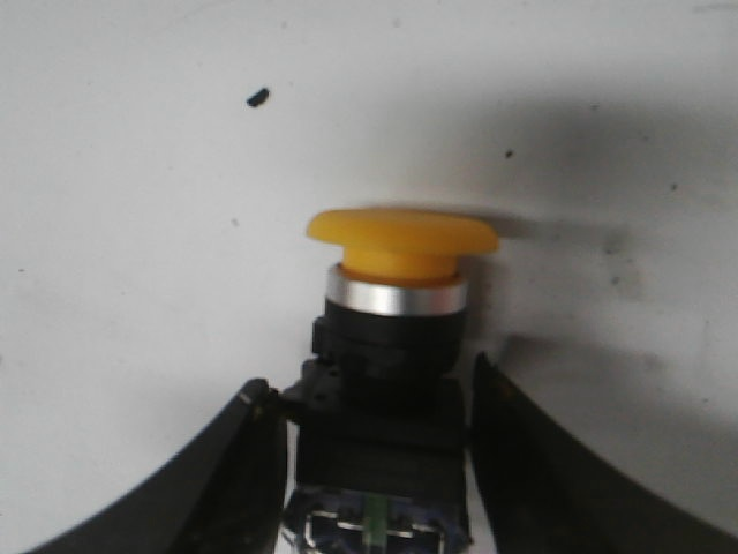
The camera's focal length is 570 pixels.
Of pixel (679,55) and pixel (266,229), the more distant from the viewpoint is pixel (266,229).
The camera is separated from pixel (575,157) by 12.1 centimeters.
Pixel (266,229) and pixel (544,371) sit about 7.4 centimeters from each other.
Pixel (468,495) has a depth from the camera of 9.0 centimeters.
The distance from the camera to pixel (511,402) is 9.6 centimeters.
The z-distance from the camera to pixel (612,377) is 12.8 centimeters.
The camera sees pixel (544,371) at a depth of 13.1 centimeters.
